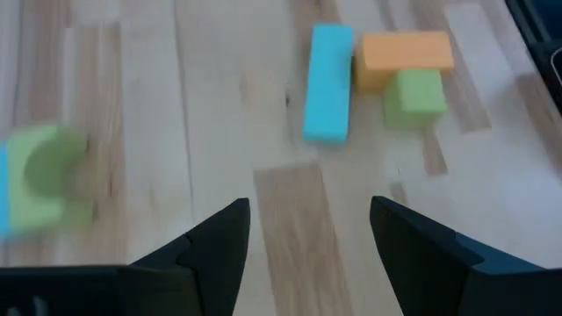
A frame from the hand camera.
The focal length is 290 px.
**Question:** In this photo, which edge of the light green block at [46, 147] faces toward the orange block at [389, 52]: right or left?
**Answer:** right

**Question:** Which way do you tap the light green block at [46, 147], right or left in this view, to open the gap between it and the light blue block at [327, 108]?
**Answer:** left

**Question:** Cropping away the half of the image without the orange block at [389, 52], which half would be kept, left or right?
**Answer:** right

